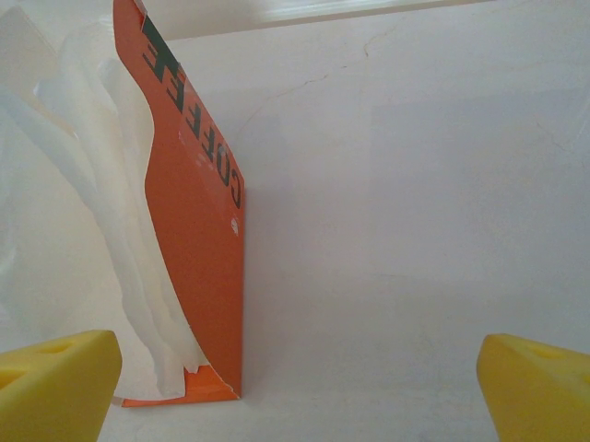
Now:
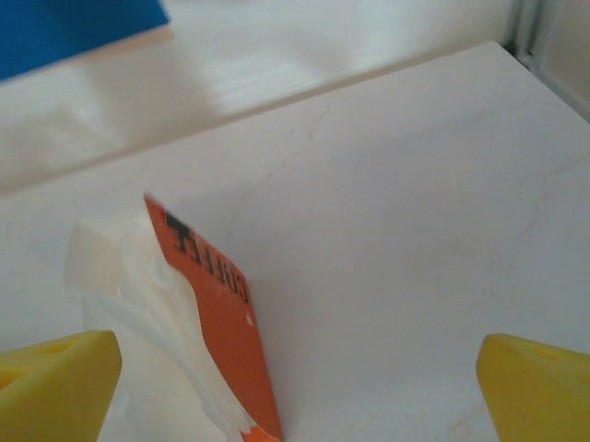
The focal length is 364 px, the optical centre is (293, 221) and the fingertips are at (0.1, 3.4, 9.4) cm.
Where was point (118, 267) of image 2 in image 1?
[52, 70]
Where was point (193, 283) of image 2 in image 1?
[157, 115]
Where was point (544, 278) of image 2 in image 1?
out of view
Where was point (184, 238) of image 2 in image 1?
[166, 67]
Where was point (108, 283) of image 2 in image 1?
[23, 75]
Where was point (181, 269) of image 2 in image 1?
[143, 87]
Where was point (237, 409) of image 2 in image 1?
[183, 331]
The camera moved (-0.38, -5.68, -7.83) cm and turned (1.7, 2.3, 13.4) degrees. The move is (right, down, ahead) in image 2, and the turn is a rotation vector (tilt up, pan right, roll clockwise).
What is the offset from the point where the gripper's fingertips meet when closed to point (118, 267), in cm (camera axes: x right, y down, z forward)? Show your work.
Match in image 1: (52, 70)
Lens distortion: small
Without the rotation = (52, 70) rotated by (-1.7, -2.3, -13.4) degrees = (5, 141)
Shift in y = 141 - 267 = -126 px
Pixels from centre = 141 - 221 = -80 px
Depth = (focal length · move down - pixels from centre · move ahead) / shift = (364 · (-5.68) - (-80) · (-7.83)) / (-126) = (-2067.52 - 626.4) / (-126) = -2693.92 / (-126) = 21.4 cm
Right of the camera = (x - centre x) · depth / focal length = (118 - 293) · 21.4 / 364 = -10.3 cm
Down from the camera = (y - centre y) · depth / focal length = (267 - 221) · 21.4 / 364 = 2.7 cm
Offset = (right, down, depth) - fingertips = (-10.3, 2.7, 21.4) - (0.1, 3.4, 9.4) = (-10.4, -0.7, 12.0) cm
Would the fingertips close on that exact spot? no
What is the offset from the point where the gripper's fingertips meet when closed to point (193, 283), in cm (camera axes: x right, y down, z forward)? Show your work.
Match in image 1: (157, 115)
Lens distortion: small
Without the rotation = (157, 115) rotated by (-1.7, -2.3, -13.4) degrees = (121, 161)
Shift in y = 161 - 283 = -122 px
Pixels from centre = 161 - 221 = -60 px
Depth = (focal length · move down - pixels from centre · move ahead) / shift = (364 · (-5.68) - (-60) · (-7.83)) / (-122) = (-2067.52 - 469.8) / (-122) = -2537.32 / (-122) = 20.8 cm
Right of the camera = (x - centre x) · depth / focal length = (193 - 293) · 20.8 / 364 = -5.7 cm
Down from the camera = (y - centre y) · depth / focal length = (283 - 221) · 20.8 / 364 = 3.5 cm
Offset = (right, down, depth) - fingertips = (-5.7, 3.5, 20.8) - (0.1, 3.4, 9.4) = (-5.8, 0.1, 11.4) cm
Would the fingertips close on that exact spot? no
